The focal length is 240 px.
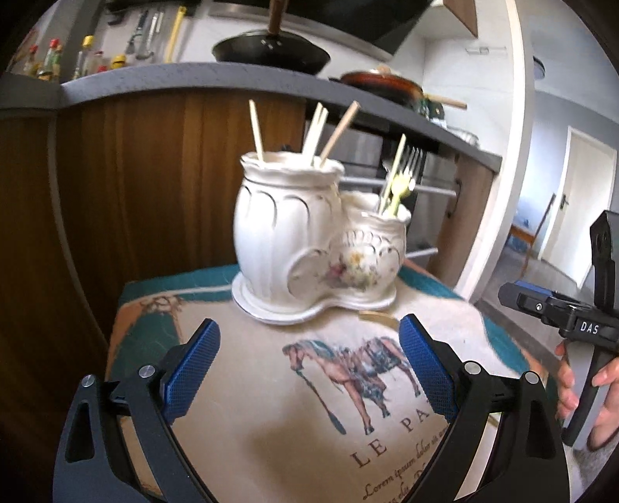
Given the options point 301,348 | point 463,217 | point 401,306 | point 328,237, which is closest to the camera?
point 328,237

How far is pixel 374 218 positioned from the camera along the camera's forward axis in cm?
20.1

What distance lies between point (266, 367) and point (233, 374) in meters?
0.03

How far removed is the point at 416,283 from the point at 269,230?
25.0cm

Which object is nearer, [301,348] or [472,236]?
[301,348]

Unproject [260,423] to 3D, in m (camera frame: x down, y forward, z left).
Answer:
(0.120, 0.135, 0.034)

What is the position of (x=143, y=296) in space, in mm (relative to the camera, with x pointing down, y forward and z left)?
(49, 218, 185)

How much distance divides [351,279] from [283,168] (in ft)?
0.40

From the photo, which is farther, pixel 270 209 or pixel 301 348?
pixel 301 348

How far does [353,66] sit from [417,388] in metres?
1.25

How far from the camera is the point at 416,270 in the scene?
1.207 feet

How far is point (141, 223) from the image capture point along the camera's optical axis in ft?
1.12

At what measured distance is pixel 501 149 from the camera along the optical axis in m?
0.81

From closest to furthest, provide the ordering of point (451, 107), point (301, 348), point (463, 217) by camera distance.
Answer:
point (301, 348) < point (463, 217) < point (451, 107)

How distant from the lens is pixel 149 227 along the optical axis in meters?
0.35

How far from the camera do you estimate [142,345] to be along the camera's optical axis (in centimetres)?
16.5

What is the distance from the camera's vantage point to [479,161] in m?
0.71

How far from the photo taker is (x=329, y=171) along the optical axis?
0.545 ft

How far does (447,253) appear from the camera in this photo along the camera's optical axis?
0.92 meters

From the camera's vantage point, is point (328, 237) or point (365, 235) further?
point (365, 235)

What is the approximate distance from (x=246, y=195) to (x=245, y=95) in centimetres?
27.0

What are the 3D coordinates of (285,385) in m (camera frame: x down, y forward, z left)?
(0.106, 0.169, 0.019)

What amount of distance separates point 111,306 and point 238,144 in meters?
0.42
